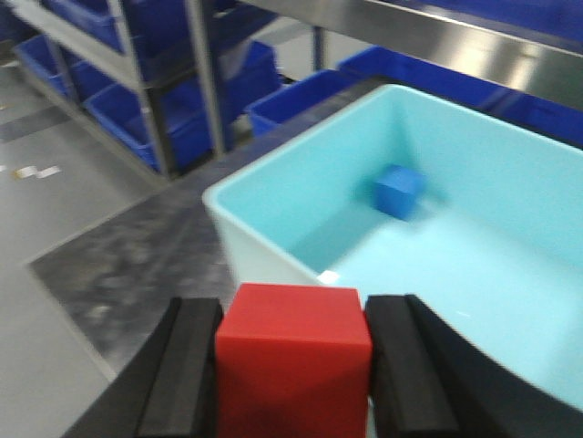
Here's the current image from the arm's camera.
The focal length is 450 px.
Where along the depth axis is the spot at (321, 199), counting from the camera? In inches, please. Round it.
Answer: 17 inches
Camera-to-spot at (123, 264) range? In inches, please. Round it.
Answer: 18 inches
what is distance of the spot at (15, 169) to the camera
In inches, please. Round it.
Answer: 71 inches
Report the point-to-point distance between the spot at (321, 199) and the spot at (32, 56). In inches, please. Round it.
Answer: 82 inches
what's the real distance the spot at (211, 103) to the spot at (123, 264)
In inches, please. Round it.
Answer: 29 inches
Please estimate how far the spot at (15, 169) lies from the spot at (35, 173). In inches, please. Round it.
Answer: 4 inches
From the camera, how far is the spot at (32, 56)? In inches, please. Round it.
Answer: 79 inches
